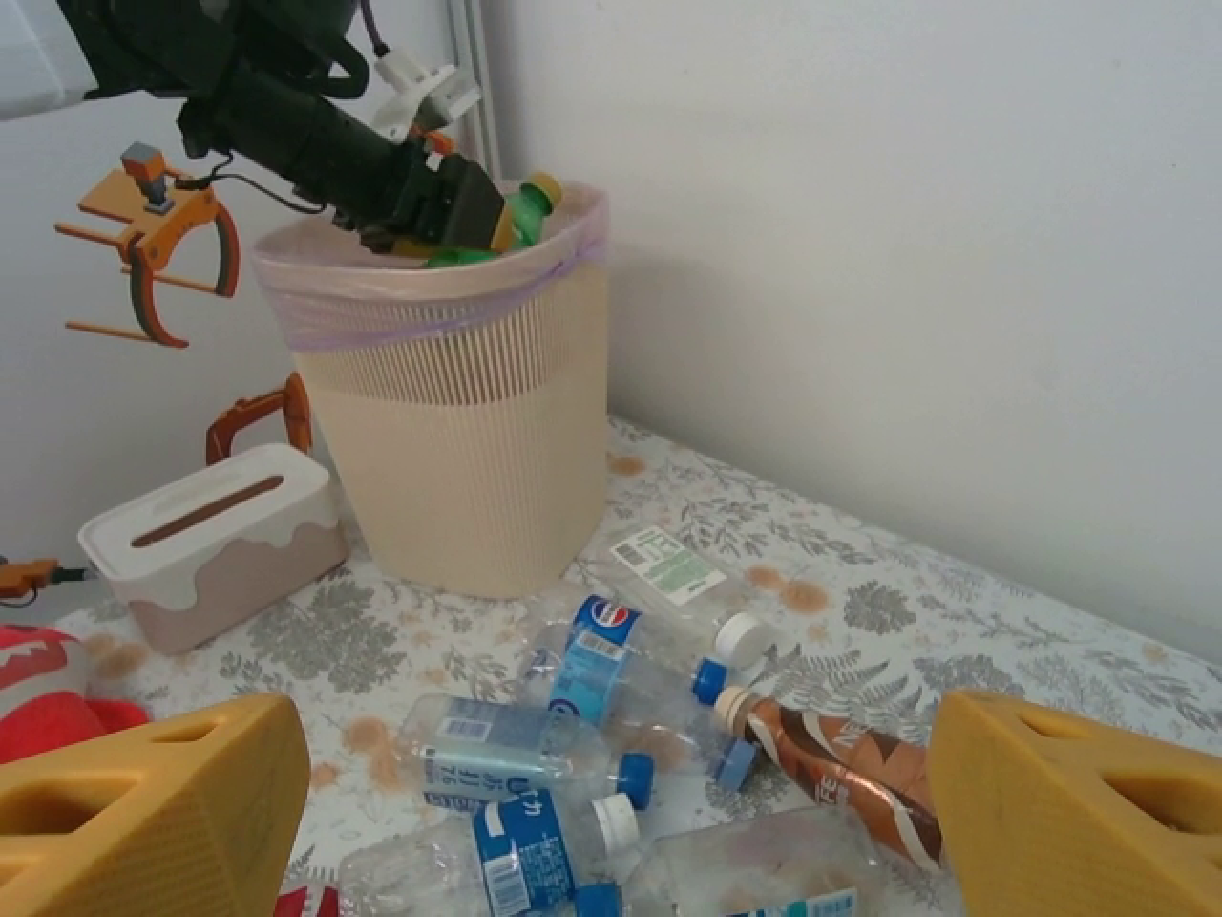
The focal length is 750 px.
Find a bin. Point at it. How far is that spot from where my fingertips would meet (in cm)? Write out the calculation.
Where the fingertips would meet: pixel (617, 731), depth ≈ 9.4 cm
Bin: pixel (455, 381), depth ≈ 51.8 cm
Forward = object depth − fingertip depth = 51.8 − 9.4 = 42.4 cm
Right of the fingertips ≈ -10.9 cm
Down from the fingertips ≈ -8.6 cm
Total distance = √(forward² + right² + down²) = √(42.4² + (-10.9)² + (-8.6)²) = 44.6 cm
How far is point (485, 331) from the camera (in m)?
0.507
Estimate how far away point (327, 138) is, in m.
0.437
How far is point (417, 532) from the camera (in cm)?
62.4
